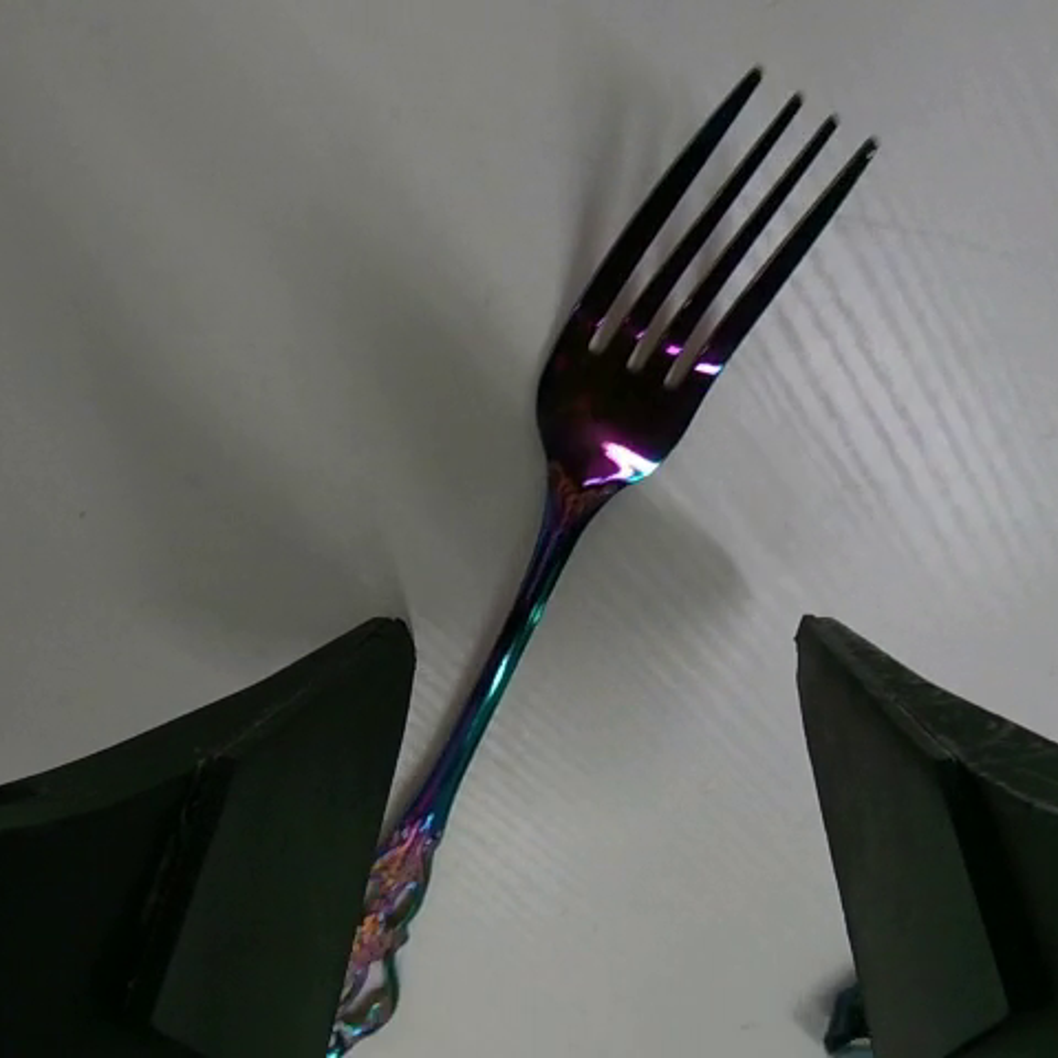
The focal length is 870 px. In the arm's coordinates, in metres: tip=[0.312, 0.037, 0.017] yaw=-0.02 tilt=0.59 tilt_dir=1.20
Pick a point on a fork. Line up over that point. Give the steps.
Fork: pixel (622, 391)
Going straight down, the gripper lands at: (589, 614)
Gap right in the picture ≈ 0.005 m
Gap up in the picture ≈ 0.041 m
Picture right, in the arm's axes = (cos(yaw), sin(yaw)) = (cos(-0.02), sin(-0.02)) = (1.000, -0.020)
Picture up, in the arm's axes = (-sin(yaw), cos(yaw)) = (0.020, 1.000)
Move = gap right × picture right + gap up × picture up = 0.005 × (1.000, -0.020) + 0.041 × (0.020, 1.000) = (0.006, 0.041) m
Target = tip + move = (0.312, 0.037) + (0.006, 0.041) = (0.318, 0.078) m
Length of the move = √(0.006² + 0.041²) = 0.041 m
Lined up before moving (within 0.02 m)? 0.041 ≥ 0.02, so no
